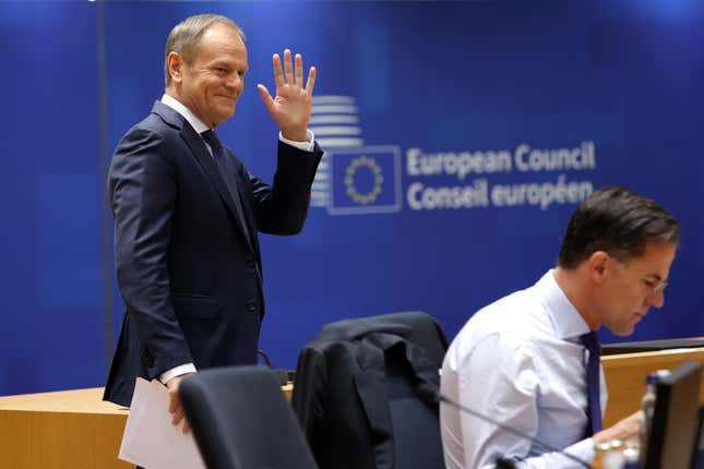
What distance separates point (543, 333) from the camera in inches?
186

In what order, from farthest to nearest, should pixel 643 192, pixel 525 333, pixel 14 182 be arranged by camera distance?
pixel 643 192 → pixel 14 182 → pixel 525 333

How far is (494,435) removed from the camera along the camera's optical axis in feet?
14.3

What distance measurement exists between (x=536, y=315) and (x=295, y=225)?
6.16 feet

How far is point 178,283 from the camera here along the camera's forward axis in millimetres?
5953

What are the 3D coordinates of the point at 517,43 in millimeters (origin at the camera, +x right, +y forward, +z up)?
(804, 12172, 928)

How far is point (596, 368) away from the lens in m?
4.75

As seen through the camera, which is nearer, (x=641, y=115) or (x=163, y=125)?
(x=163, y=125)

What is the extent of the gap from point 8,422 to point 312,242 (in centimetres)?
426

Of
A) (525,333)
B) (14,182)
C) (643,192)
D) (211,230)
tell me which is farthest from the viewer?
(643,192)

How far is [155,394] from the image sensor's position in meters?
5.72

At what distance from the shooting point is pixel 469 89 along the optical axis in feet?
39.5

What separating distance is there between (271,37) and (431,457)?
6.41m

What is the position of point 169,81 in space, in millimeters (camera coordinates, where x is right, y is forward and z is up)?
(-460, 6336, 387)

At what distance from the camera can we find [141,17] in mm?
10602

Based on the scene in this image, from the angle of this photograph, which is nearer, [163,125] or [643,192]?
[163,125]

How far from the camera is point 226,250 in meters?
6.01

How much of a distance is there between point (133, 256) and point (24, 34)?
4.66 meters

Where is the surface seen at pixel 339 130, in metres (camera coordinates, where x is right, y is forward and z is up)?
(-0.05, 11.35, 0.47)

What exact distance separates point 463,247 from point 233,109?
567 cm

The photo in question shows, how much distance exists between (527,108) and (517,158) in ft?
1.00

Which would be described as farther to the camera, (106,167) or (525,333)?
(106,167)

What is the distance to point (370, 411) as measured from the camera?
4.70 meters
